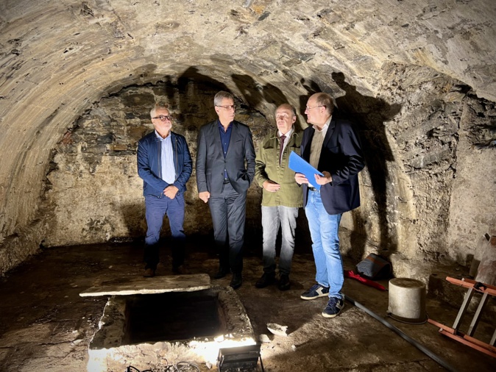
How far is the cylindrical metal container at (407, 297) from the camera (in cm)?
258.0
